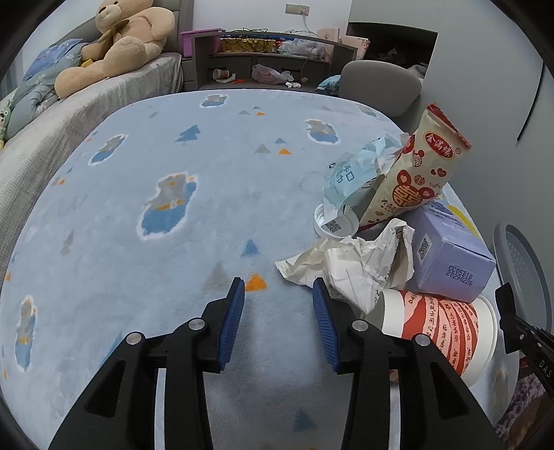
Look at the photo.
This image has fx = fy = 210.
### Would you say the crumpled paper near <350, 262> lies more than 0.17 m from where the camera is?
No

### Would you say the point at <304, 409> lies more than 0.04 m from where the camera is?
Yes

### Would you say the point at <140, 238> lies more than 0.06 m from where the camera is?
Yes

### Would you say the point at <214, 98> lies more than 0.2 m from where the camera is?
Yes

### Would you say the point at <319, 113> lies more than 0.2 m from where the camera is?
Yes

### Would you say the point at <200, 193> lies more than 0.09 m from where the camera is?
Yes

### From this vantage point, how far off is the point at <406, 103>?
Depth: 0.630 m.

